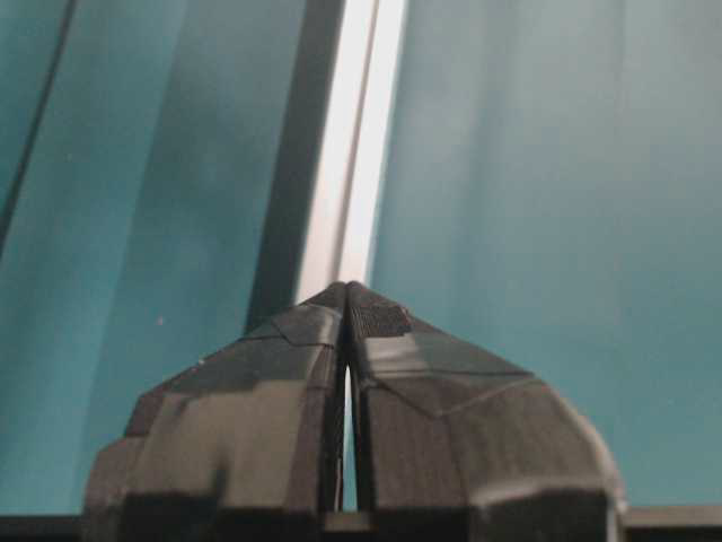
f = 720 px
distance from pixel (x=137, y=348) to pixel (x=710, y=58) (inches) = 15.7
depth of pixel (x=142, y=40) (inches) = 15.9
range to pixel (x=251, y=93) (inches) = 16.0
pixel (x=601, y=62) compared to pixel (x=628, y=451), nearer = pixel (x=628, y=451)
